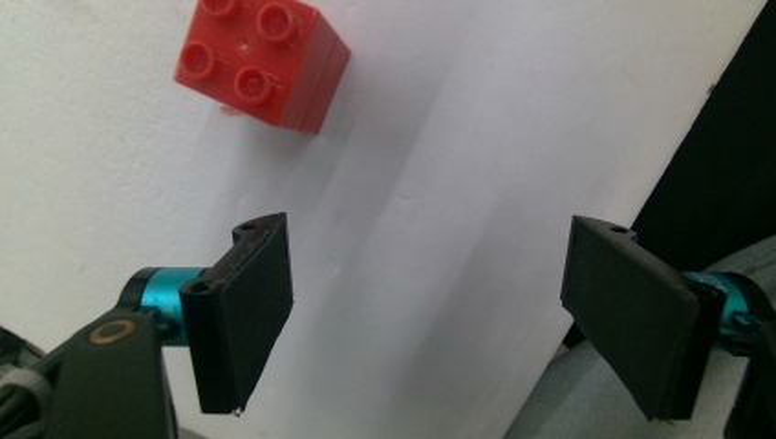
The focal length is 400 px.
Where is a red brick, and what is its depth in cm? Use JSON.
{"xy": [266, 63], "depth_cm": 10.1}
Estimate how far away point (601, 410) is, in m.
0.14
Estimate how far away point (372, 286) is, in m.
0.14
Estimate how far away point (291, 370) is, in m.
0.15
